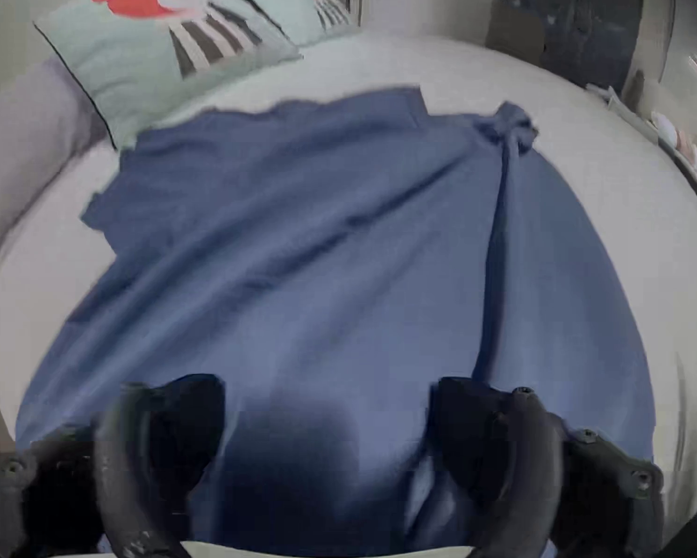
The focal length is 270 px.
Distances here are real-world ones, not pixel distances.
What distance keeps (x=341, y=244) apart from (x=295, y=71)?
399 millimetres

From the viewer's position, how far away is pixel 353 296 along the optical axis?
0.133 metres

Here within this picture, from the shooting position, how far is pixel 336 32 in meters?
0.571

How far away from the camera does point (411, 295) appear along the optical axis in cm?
13.6

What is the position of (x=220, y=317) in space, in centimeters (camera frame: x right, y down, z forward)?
(-6.5, 2.0, 12.4)

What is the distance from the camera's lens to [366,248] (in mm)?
146

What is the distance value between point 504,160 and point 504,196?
44 millimetres

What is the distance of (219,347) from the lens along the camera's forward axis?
0.385 ft

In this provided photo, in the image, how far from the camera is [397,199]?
0.528 ft

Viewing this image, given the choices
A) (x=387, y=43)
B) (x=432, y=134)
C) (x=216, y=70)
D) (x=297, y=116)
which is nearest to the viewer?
(x=432, y=134)

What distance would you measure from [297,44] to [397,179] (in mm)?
649

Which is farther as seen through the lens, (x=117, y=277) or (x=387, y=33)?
(x=387, y=33)

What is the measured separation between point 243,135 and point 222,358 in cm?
21.0

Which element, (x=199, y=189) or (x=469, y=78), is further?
(x=469, y=78)

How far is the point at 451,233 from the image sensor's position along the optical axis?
15.5 cm

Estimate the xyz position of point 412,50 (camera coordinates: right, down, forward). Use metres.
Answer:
(0.175, -0.572, 0.495)

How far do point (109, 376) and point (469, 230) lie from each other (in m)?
0.232

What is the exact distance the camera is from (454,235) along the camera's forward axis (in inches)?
6.08

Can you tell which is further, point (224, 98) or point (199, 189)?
point (224, 98)

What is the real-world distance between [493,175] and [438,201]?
2.49 inches

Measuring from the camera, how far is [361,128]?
0.617 feet

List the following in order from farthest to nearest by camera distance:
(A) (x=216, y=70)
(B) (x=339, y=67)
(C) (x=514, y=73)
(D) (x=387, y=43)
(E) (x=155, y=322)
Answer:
(D) (x=387, y=43)
(C) (x=514, y=73)
(B) (x=339, y=67)
(A) (x=216, y=70)
(E) (x=155, y=322)

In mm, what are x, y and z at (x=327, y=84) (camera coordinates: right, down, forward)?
(-25, -274, 309)
